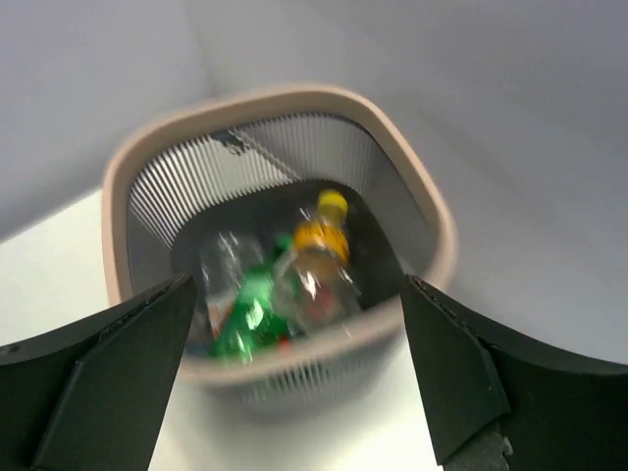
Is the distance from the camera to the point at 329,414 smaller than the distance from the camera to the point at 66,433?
no
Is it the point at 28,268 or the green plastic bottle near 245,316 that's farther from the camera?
point at 28,268
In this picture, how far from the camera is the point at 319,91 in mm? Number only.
372
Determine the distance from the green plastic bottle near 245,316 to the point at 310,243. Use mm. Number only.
113
